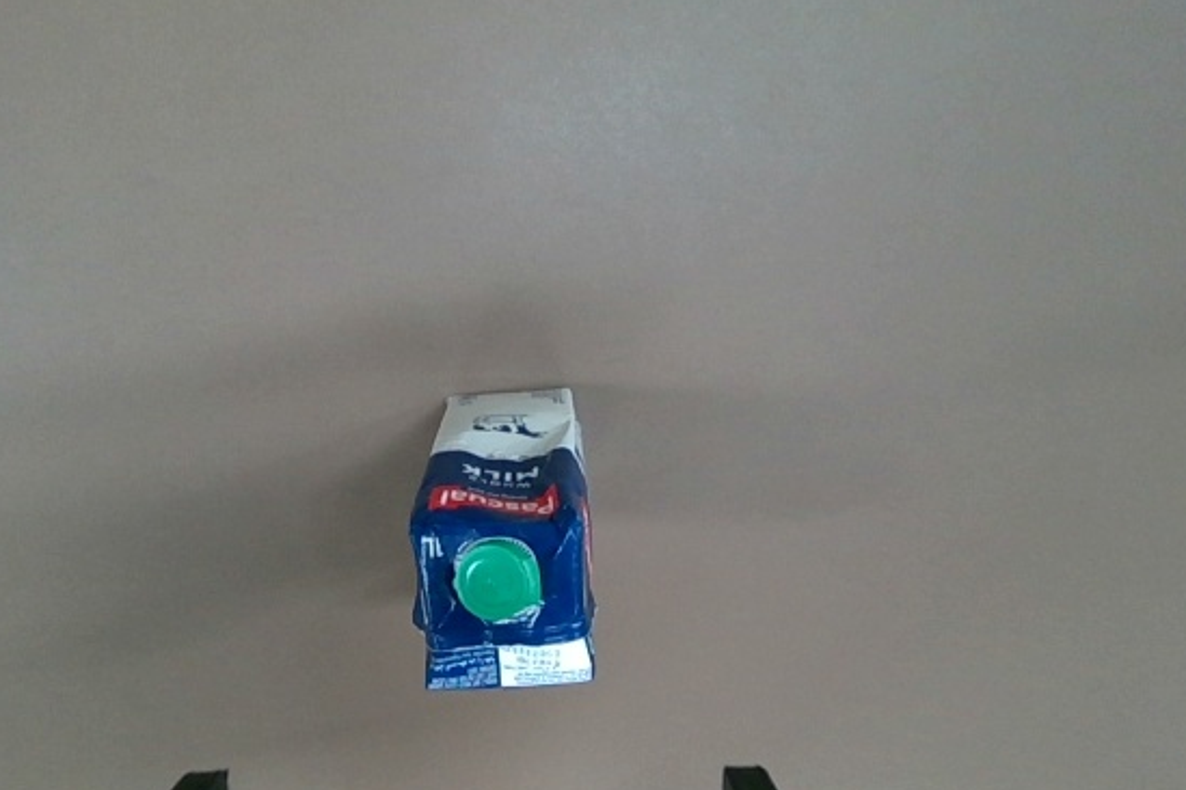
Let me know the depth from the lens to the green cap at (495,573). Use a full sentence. As far as I can tell, the green cap at (495,573) is 32.0cm from the camera.
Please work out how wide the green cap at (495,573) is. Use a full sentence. Measured across, the green cap at (495,573) comes to 3.3cm.
